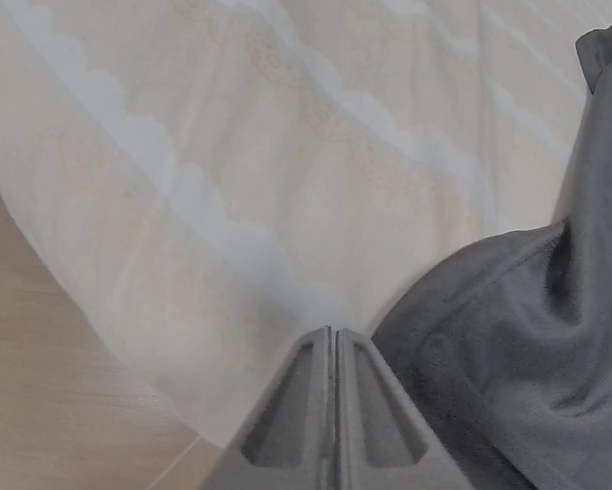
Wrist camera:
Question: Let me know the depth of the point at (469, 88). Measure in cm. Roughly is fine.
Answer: ~14 cm

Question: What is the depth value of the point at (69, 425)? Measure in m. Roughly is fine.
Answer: ~0.41 m

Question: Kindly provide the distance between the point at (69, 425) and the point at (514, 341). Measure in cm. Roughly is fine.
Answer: ~56 cm

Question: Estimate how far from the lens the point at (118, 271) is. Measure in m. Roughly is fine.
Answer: ~0.10 m

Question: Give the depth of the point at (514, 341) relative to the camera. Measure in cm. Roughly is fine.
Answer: ~10 cm

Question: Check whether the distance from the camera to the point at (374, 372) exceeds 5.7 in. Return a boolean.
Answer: False

